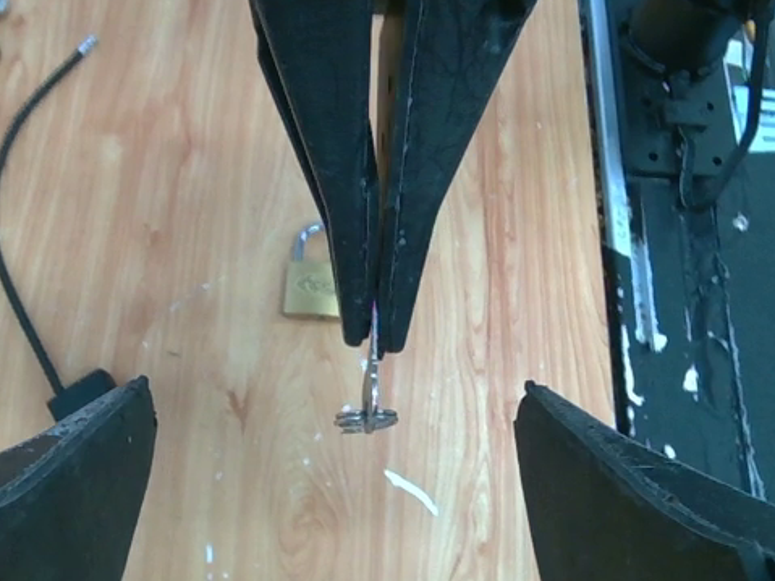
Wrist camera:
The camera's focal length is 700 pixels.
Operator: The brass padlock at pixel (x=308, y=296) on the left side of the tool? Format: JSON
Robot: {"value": true}
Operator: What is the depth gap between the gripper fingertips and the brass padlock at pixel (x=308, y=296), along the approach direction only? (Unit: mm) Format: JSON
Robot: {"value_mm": 172}
